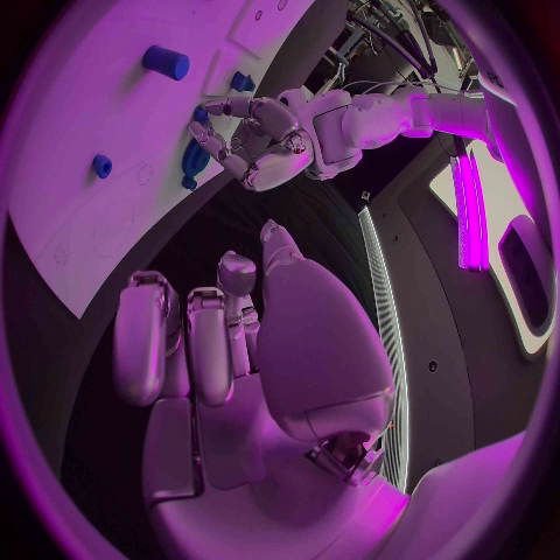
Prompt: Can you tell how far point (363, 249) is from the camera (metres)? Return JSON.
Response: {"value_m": 2.39}

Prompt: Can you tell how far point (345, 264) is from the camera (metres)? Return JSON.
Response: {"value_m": 1.65}

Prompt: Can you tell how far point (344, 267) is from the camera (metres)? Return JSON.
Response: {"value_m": 1.60}

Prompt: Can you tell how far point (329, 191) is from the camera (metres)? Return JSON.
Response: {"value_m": 2.24}

